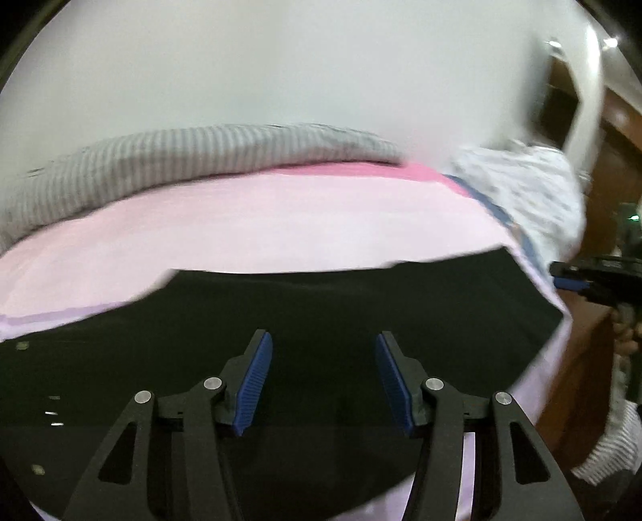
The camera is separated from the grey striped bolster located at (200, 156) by 13 in.
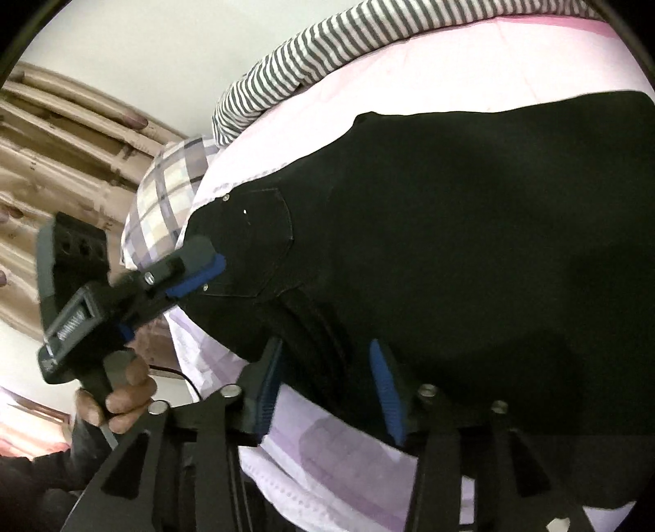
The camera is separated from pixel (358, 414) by 5 in.
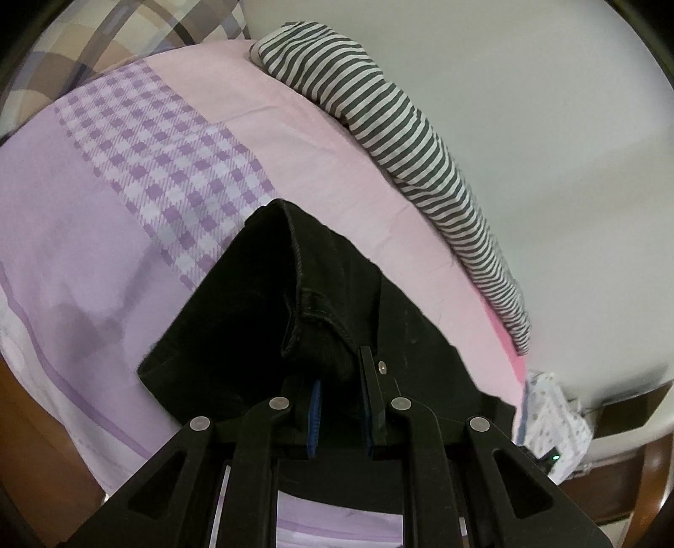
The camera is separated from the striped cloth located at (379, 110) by 12 in.
